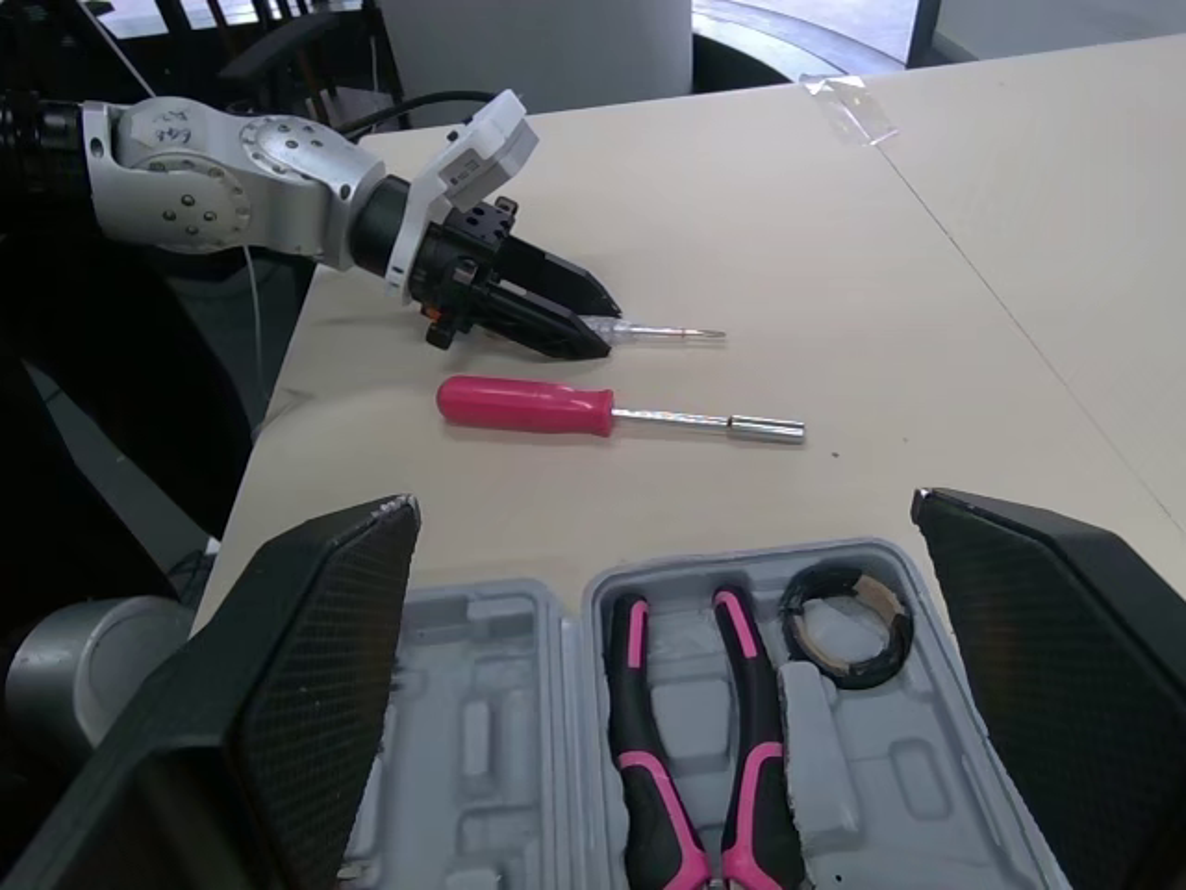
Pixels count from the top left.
Is the black tape roll at x=821, y=583 more than 1 inch in width? Reply YES or NO.
Answer:
YES.
I'd like the distance from the camera to the black tape roll at x=821, y=583. Use inches. Round it. Say it as you would aloud.
Answer:
Ten inches.
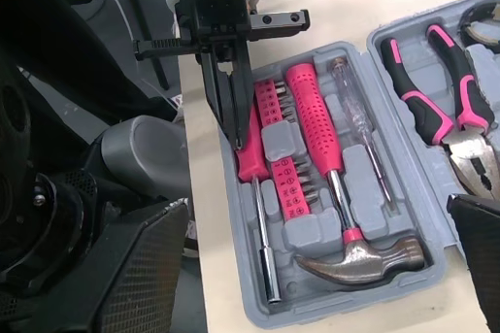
Is the pink handle at x=322, y=142 more than 1.5 inches in width? Reply YES or NO.
Answer:
NO.
I'd like the distance from the camera to the hammer at x=363, y=264. Use inches. Round it. Say it as you would aloud.
Answer:
Nine inches.
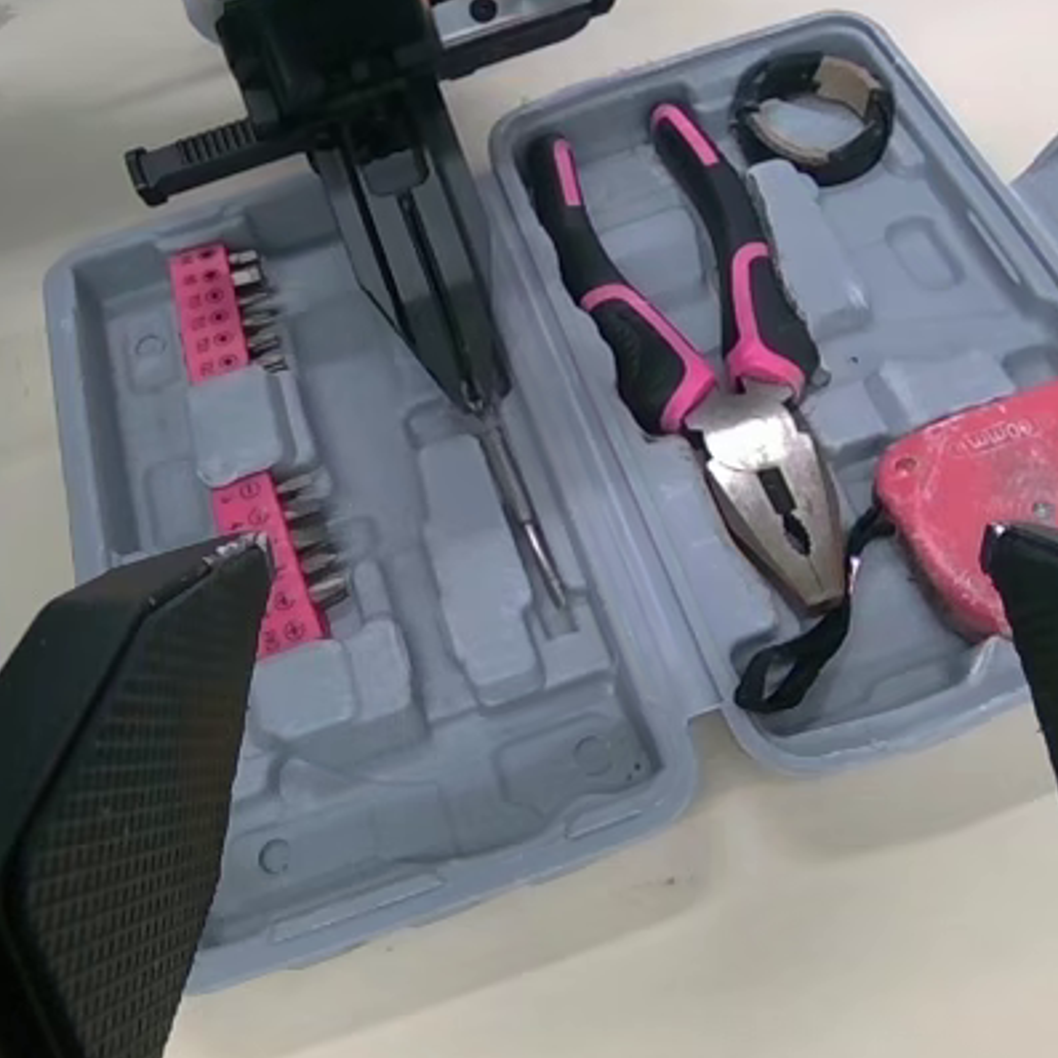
I'd like the distance from the camera to the black tape roll at x=822, y=75. Use inches. Round it. Say it as you would aloud.
Answer:
Twelve inches.
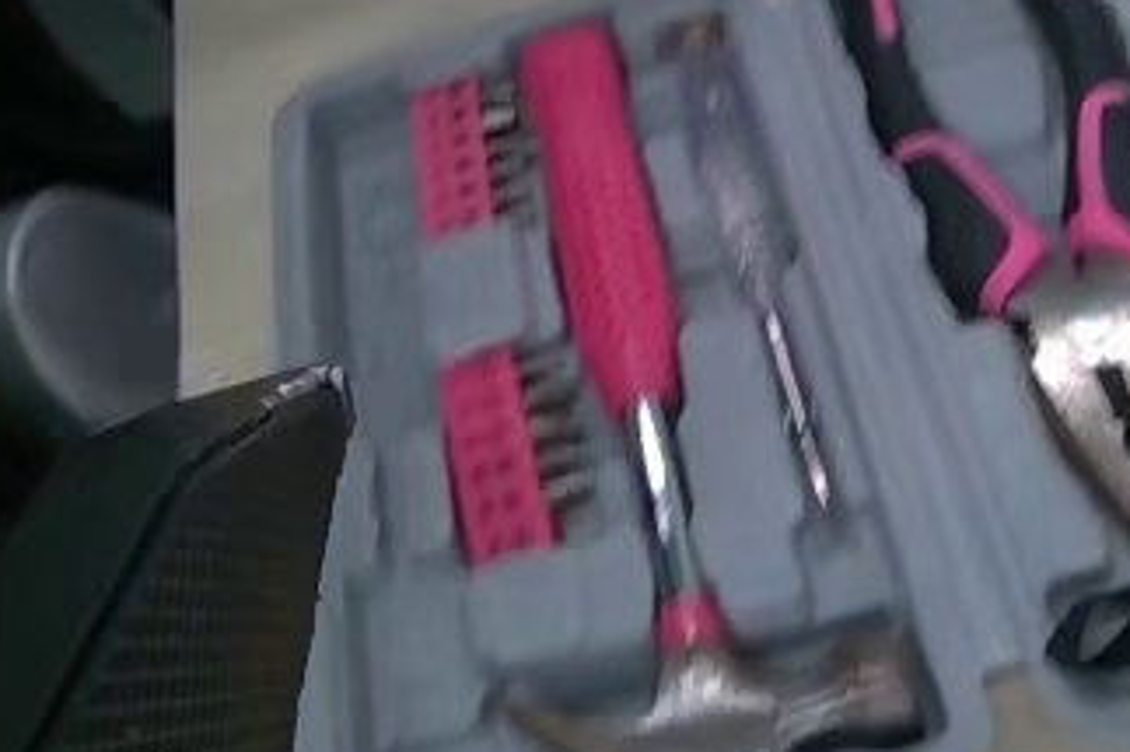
I'd like the distance from the camera to the hammer at x=722, y=725. Use inches. Round it. Say it as you would aloud.
Answer:
Nine inches.
